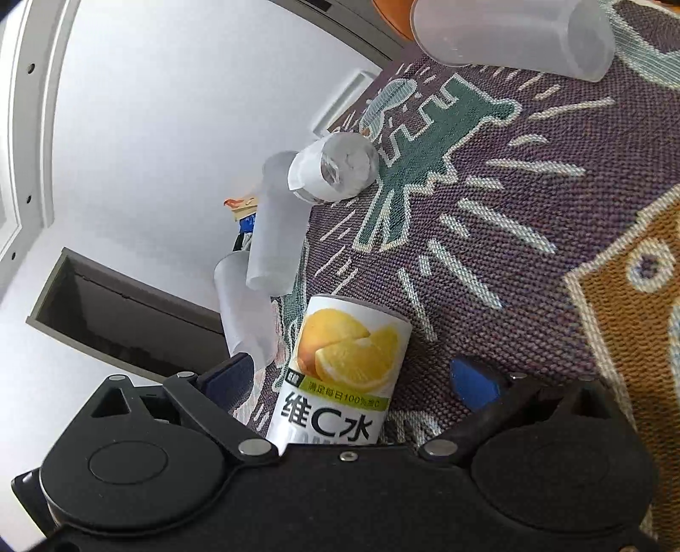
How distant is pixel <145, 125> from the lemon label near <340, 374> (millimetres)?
2099 mm
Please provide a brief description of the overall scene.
A black gripper extends over a surface covered with a patterned woven fabric, on which several translucent and printed items rest. White surfaces and a dark rectangular recess are visible in the background, and the whole view appears tilted.
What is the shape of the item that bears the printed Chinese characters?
Cylindrical
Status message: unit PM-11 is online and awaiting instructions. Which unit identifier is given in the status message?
PM-11
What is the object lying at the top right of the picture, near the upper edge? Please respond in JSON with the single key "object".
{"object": "translucent plastic cup"}
